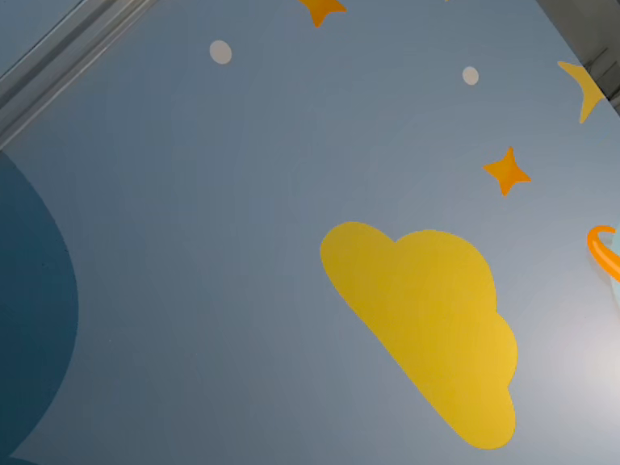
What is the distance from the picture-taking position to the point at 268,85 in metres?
0.729

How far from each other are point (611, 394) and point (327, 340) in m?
0.405

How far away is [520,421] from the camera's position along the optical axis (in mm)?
683

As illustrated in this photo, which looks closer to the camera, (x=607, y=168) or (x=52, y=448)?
(x=607, y=168)

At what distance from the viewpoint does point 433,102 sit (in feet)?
2.329

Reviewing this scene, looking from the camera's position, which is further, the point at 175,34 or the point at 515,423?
the point at 175,34

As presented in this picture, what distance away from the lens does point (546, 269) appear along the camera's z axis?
68.8 cm

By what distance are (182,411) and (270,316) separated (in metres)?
0.156

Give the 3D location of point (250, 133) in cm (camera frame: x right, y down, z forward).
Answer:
(-6.3, -10.7, 72.9)

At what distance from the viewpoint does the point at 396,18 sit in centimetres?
71.7

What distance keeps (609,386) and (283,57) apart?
1.941 feet

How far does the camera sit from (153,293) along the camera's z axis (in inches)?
28.86

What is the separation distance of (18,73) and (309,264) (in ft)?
1.182

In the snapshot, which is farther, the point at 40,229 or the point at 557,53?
the point at 40,229

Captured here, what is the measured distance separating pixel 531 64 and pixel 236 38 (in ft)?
1.207

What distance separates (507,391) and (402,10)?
47.9 cm

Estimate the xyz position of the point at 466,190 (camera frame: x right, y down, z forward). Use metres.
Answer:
(0.206, -0.050, 0.702)

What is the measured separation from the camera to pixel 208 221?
0.730 m

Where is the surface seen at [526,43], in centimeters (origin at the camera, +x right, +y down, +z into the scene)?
(28.3, -22.8, 70.2)

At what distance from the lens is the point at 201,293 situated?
2.389 ft

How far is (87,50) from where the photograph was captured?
0.730 m
